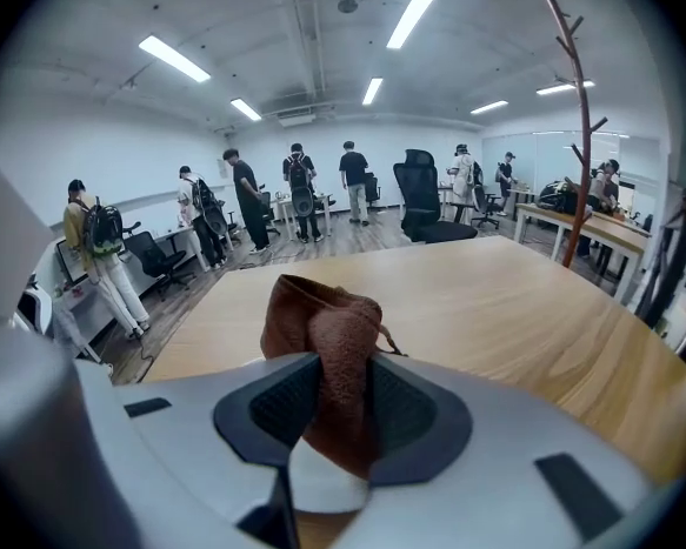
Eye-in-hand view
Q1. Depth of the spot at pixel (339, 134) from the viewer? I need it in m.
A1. 4.151 metres

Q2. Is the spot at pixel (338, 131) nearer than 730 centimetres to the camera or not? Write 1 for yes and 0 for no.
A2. 1

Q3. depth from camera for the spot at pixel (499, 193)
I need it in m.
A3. 3.716 metres

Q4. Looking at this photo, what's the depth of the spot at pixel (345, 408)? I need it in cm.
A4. 8.9 centimetres

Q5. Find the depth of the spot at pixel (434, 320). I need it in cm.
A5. 20.6 centimetres

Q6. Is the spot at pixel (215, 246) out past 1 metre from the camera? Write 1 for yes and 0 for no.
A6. 1

